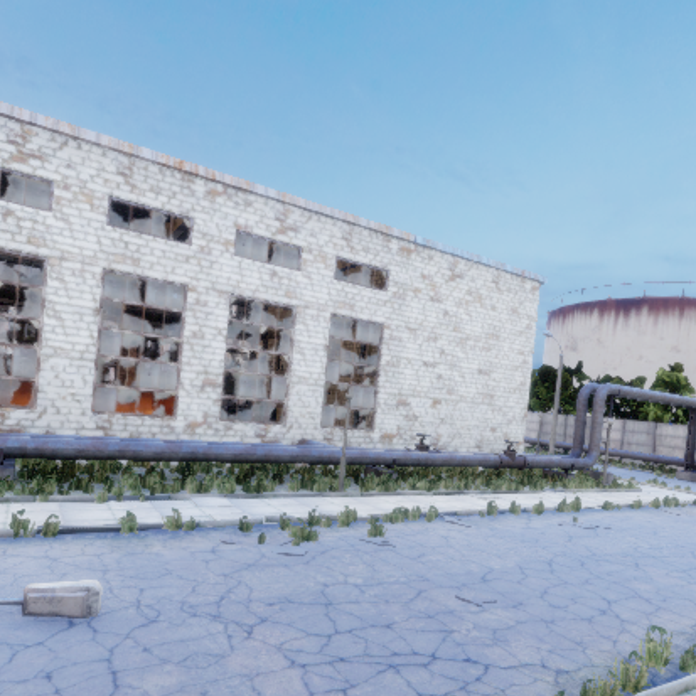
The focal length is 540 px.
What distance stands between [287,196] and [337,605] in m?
18.8

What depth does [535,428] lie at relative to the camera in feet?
168

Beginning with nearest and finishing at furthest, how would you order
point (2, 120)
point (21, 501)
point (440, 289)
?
1. point (21, 501)
2. point (2, 120)
3. point (440, 289)

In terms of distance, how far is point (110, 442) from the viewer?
1607cm

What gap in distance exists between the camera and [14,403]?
21.3 meters

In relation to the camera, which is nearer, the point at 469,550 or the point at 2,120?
the point at 469,550

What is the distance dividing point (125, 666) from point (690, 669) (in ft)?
22.7

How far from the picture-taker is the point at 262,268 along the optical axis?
23157 millimetres

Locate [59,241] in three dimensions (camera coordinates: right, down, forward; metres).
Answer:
(-9.58, -3.39, 19.77)

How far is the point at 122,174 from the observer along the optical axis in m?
20.8

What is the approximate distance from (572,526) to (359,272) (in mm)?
18969

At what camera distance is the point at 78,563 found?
8.97m

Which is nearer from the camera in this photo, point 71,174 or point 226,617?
point 226,617

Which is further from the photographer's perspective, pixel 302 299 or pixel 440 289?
pixel 440 289

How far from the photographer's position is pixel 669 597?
30.0 ft

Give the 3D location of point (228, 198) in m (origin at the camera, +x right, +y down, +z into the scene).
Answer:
(-4.55, -5.69, 22.64)

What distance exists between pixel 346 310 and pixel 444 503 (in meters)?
10.7

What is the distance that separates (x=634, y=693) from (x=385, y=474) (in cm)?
1503

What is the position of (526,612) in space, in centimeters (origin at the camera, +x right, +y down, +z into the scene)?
(288, 425, 796)

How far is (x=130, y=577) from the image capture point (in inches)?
334

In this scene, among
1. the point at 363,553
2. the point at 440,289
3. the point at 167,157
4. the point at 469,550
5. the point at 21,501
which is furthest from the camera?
the point at 440,289

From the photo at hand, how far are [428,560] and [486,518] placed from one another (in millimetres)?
5484

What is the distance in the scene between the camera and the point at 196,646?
20.5 feet
